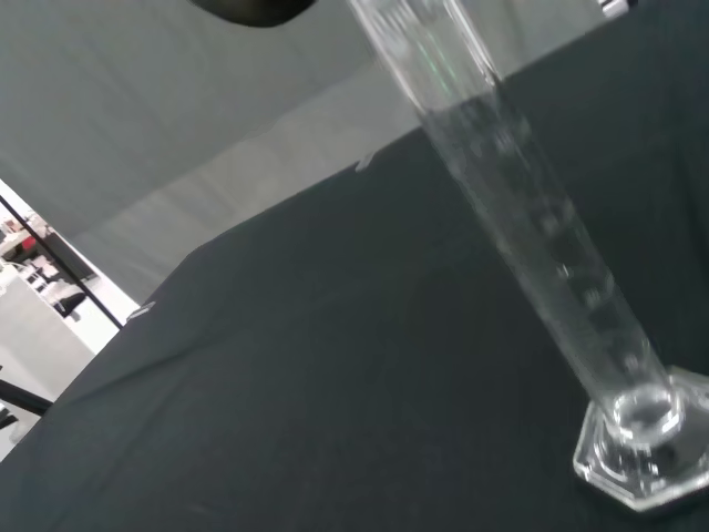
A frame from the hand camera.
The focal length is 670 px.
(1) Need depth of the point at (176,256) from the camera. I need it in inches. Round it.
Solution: Looks like 83 inches.
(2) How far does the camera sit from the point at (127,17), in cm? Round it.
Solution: Maybe 167 centimetres.
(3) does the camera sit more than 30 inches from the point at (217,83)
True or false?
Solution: True.
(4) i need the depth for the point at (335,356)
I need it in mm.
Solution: Estimated at 459 millimetres.
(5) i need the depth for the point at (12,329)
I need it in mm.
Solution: It's roughly 2267 millimetres from the lens.
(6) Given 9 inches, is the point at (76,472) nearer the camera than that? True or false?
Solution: False.
